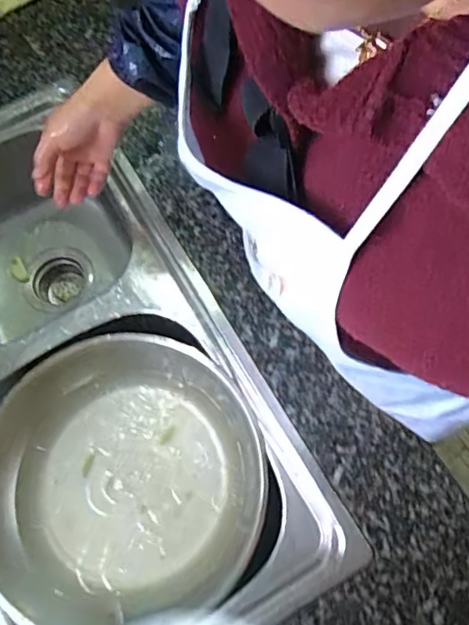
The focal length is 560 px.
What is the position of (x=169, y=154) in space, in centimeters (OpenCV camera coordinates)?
(-8.2, -20.0, 69.8)

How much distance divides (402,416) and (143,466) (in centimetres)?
30.2

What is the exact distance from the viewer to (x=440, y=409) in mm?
510

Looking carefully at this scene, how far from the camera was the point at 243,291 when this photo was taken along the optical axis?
631mm

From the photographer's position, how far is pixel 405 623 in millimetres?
514

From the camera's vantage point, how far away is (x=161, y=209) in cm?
67.0

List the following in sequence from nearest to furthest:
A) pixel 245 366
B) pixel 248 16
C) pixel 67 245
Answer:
1. pixel 248 16
2. pixel 245 366
3. pixel 67 245

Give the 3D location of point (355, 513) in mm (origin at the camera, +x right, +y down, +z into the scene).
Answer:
(118, 195, 547)

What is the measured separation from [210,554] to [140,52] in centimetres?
51.2

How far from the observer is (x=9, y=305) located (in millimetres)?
817

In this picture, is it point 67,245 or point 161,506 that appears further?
point 67,245

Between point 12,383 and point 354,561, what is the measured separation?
1.321 feet

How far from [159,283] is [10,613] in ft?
1.19

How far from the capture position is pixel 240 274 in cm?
63.9

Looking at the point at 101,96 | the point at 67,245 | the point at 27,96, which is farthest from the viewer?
the point at 67,245

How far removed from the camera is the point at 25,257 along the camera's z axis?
33.27 inches

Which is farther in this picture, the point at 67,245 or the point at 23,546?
the point at 67,245

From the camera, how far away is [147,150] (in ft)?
2.31

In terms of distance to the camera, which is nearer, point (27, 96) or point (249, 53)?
point (249, 53)

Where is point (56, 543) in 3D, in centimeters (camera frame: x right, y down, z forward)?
(-19.6, 25.3, 62.3)

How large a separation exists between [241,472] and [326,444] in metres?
0.12

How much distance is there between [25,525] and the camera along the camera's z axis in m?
0.62

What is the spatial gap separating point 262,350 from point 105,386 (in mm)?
208
